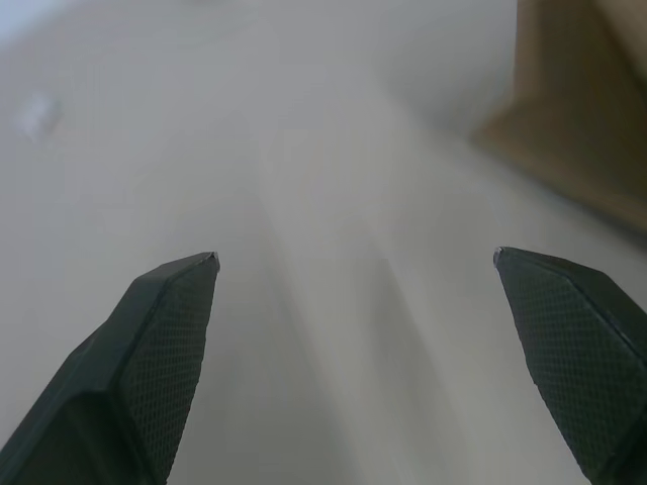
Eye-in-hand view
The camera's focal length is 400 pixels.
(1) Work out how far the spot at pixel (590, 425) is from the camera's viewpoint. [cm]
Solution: 6.6 centimetres
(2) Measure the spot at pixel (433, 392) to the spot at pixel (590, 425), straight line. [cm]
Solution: 7.7 centimetres
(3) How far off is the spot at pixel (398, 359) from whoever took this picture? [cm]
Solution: 15.1 centimetres
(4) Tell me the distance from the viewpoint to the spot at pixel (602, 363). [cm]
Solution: 6.4 centimetres
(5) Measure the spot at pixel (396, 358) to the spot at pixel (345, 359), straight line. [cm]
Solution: 2.0 centimetres
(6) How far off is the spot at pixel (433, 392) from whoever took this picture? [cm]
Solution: 14.0 centimetres
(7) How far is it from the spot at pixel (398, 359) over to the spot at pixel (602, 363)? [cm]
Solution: 9.2 centimetres
